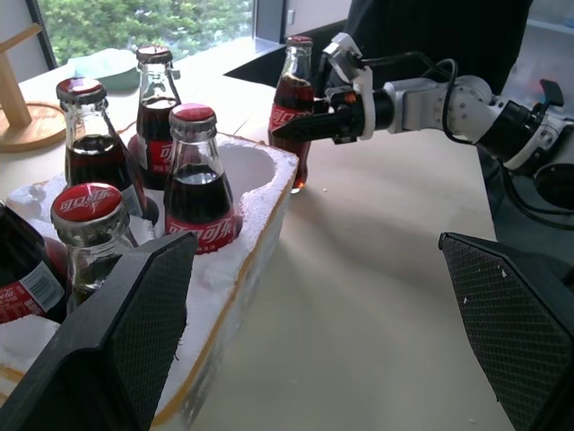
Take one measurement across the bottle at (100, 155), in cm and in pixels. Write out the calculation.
Actual span ~ 4.5 cm
Edge pixels: (64, 172), (124, 145)
Apparent span = sqrt((124 - 64)**2 + (172 - 145)**2) = 66 px
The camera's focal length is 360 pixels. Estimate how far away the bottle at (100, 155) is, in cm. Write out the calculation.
Distance from the camera = focal length * actual span / apparent span = 360 * 4.5 / 66 = 24.5 cm
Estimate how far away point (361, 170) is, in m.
0.506
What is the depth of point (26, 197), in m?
0.251
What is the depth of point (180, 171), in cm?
22.2
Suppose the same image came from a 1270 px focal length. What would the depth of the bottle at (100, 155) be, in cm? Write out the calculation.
Distance from the camera = focal length * actual span / apparent span = 1270 * 4.5 / 66 = 86.6 cm
